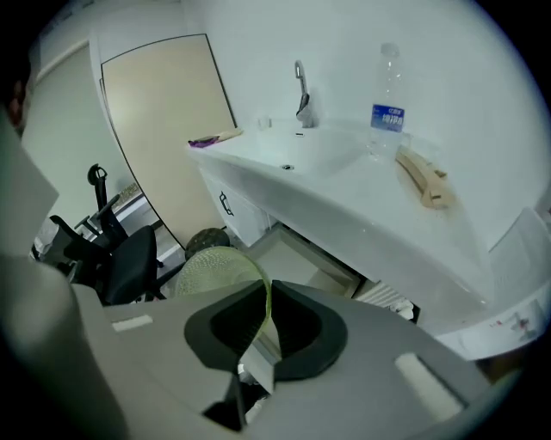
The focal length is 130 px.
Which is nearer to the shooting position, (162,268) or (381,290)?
(381,290)

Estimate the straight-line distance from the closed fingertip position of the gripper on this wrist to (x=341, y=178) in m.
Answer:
0.183

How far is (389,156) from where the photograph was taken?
0.188 m

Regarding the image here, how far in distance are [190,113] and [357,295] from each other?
1.329 metres

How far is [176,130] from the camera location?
712mm

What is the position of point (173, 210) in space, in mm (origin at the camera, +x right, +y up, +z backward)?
(-824, 56, -915)

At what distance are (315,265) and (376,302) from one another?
169 millimetres

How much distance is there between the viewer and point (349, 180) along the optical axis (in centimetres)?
18.2

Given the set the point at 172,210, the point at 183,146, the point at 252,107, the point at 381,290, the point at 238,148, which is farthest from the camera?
the point at 172,210

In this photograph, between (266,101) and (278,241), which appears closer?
(278,241)

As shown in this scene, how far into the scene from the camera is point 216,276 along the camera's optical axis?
122mm

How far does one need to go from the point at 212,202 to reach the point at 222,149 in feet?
2.031

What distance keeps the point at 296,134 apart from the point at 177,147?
0.877 m

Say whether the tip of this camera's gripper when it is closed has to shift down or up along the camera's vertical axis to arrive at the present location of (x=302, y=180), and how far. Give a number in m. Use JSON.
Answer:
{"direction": "up", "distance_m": 0.095}

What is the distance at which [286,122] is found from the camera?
592 millimetres

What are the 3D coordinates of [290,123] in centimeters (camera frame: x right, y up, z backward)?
(8.4, 47.5, -56.6)

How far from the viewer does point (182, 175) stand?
86.8 cm

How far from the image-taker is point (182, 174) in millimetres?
863

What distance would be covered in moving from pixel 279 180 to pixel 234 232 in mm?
852

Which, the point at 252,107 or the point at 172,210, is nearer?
the point at 252,107

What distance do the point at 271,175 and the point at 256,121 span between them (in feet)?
2.339

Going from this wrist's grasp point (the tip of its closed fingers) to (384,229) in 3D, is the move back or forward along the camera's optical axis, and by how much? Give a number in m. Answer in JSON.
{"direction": "back", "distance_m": 0.026}

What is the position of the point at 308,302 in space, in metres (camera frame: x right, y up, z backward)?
(0.021, -0.052, -0.070)

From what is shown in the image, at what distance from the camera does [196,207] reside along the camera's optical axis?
40.15 inches

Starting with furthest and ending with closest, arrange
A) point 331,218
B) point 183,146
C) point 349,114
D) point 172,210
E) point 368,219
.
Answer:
1. point 172,210
2. point 183,146
3. point 349,114
4. point 331,218
5. point 368,219

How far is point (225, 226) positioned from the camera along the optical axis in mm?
1231

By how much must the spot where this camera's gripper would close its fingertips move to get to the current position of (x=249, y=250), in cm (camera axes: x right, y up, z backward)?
(-5.9, -3.4, -23.0)
